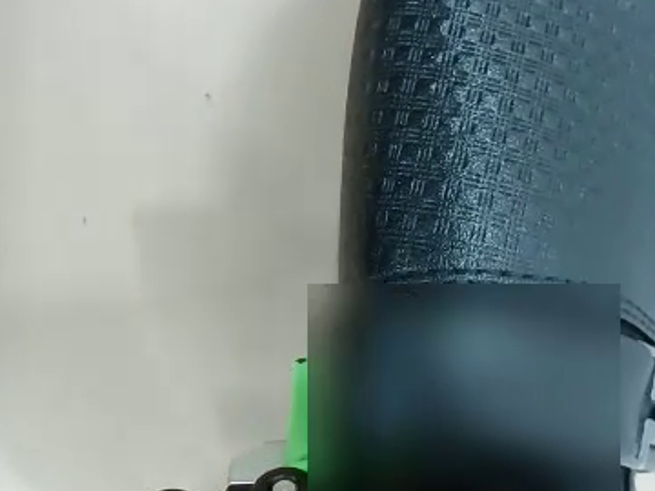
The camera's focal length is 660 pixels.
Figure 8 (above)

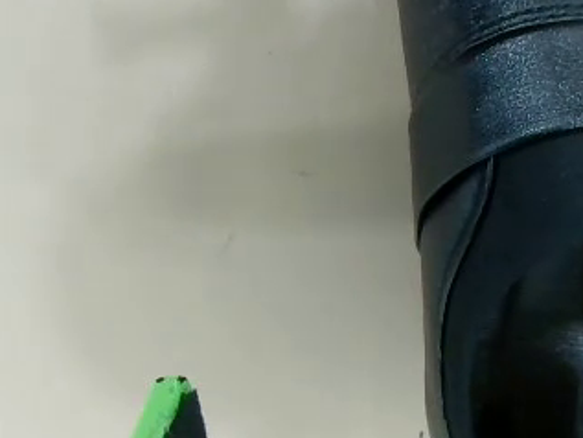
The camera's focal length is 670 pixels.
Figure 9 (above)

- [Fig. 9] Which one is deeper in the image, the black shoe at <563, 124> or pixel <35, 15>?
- Between pixel <35, 15> and the black shoe at <563, 124>, the greater distance from the camera belongs to pixel <35, 15>.
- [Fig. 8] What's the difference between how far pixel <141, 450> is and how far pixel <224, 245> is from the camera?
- Pixel <141, 450> is more remote from the camera than pixel <224, 245> by 0.036 metres.
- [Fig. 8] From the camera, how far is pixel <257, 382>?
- Seen from the camera, pixel <257, 382> lies at a depth of 0.208 metres.
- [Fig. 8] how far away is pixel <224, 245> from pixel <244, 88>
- The distance separating pixel <244, 88> and pixel <224, 245> is roughly 0.046 metres.
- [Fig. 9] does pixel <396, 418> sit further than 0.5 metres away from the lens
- nope
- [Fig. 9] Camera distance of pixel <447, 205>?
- The estimated depth of pixel <447, 205> from the camera is 0.131 metres.
